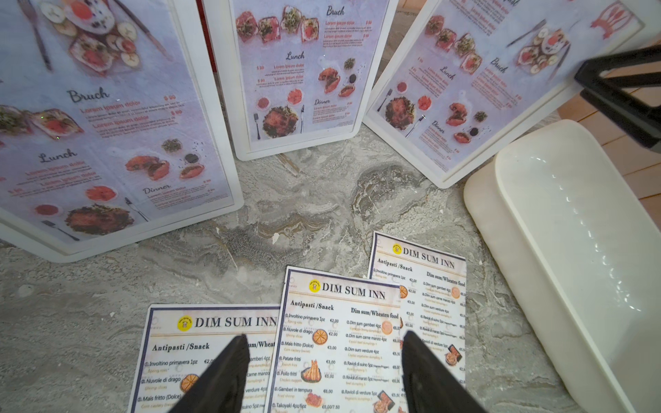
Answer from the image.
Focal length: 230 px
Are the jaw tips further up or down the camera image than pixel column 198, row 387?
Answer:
up
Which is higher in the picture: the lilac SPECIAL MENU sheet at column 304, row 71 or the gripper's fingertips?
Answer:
the lilac SPECIAL MENU sheet at column 304, row 71
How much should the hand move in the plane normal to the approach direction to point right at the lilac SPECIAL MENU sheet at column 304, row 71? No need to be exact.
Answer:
2 centimeters left and 10 centimeters up
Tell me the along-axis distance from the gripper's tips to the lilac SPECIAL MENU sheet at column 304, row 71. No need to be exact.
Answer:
19 centimeters
